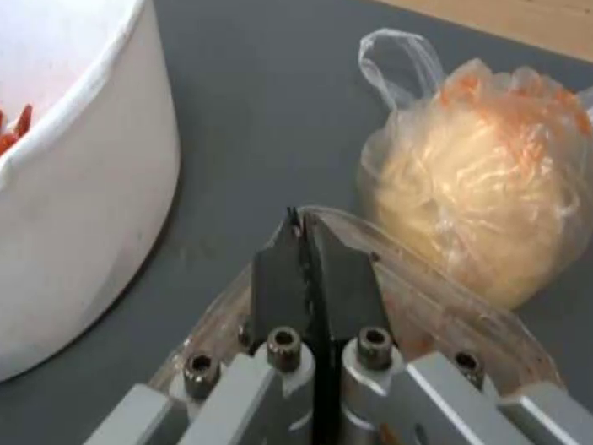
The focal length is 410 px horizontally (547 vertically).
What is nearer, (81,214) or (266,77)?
(81,214)

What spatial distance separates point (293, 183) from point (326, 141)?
0.110 ft

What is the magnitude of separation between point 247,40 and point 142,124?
0.18 meters

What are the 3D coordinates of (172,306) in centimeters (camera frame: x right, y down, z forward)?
(-6.4, 3.2, 20.6)

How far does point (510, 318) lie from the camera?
16.8 cm

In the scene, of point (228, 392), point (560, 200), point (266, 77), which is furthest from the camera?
point (266, 77)

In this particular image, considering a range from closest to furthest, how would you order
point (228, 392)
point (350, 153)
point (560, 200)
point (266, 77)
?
1. point (228, 392)
2. point (560, 200)
3. point (350, 153)
4. point (266, 77)

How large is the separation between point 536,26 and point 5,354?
36.1 cm

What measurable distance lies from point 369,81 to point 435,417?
233 millimetres

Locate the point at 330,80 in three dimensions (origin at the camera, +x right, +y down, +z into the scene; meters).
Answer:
(0.023, -0.076, 0.299)

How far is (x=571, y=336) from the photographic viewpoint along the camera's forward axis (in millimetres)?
169

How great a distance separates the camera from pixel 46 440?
0.17 metres

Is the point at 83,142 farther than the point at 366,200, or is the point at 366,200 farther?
the point at 366,200

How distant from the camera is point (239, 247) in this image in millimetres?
222

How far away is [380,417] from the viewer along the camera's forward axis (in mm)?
87

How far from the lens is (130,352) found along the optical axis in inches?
7.64

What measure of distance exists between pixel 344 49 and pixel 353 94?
0.05m

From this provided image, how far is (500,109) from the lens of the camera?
0.16m

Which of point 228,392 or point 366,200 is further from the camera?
point 366,200

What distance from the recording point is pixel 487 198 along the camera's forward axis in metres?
0.15

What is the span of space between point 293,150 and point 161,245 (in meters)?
0.09

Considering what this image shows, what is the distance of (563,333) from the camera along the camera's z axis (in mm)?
170

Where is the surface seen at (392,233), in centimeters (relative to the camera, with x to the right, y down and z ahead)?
(4.0, 0.3, 17.6)
